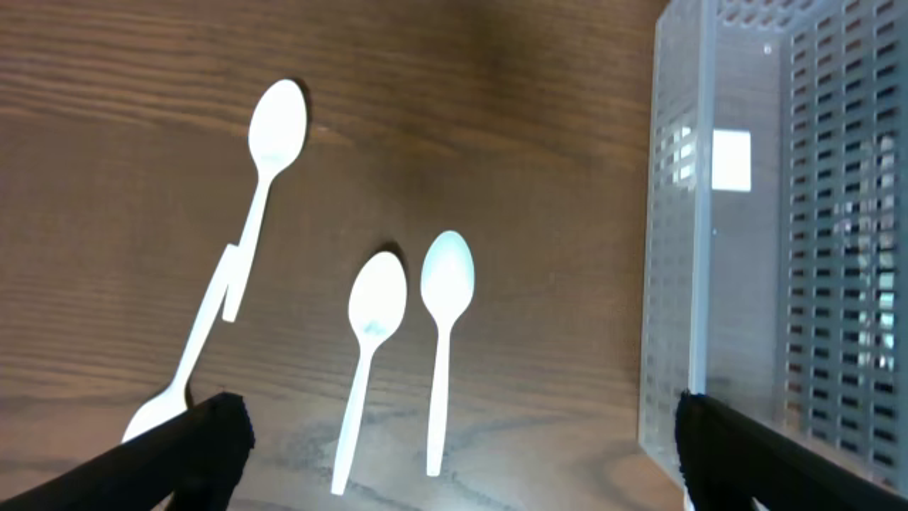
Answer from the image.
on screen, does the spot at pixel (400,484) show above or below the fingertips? The spot at pixel (400,484) appears below the fingertips in the picture.
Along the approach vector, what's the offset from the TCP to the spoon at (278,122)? 10.0 inches in the pointing direction.
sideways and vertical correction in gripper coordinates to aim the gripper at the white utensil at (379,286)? Move 2.1 inches left and 3.3 inches down.
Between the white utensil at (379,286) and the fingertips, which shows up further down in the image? In the image, the fingertips appear further down.
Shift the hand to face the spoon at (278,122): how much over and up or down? I'd say 4.8 inches left and 0.6 inches up.
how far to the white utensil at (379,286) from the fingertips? I estimate 8.8 inches.
